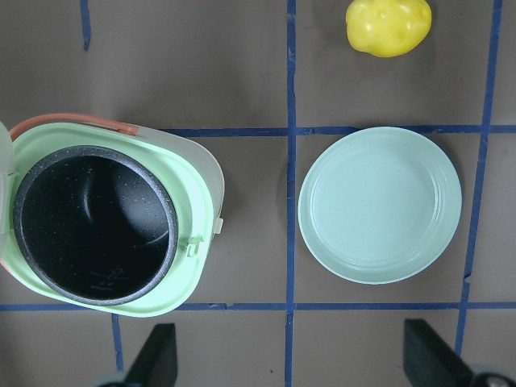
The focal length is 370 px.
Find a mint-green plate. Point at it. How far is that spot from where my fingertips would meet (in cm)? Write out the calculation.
Where the fingertips would meet: pixel (288, 331), depth ≈ 16.0 cm
Mint-green plate: pixel (380, 197), depth ≈ 47.7 cm
Ahead = object depth − fingertip depth = 47.7 − 16.0 = 31.7 cm
Right of the fingertips ≈ 14.0 cm
Down from the fingertips ≈ -5.1 cm
Total distance = √(ahead² + right² + down²) = √(31.7² + 14.0² + (-5.1)²) = 35.0 cm
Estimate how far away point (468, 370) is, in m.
0.114
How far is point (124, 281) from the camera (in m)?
0.359
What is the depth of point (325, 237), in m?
0.485
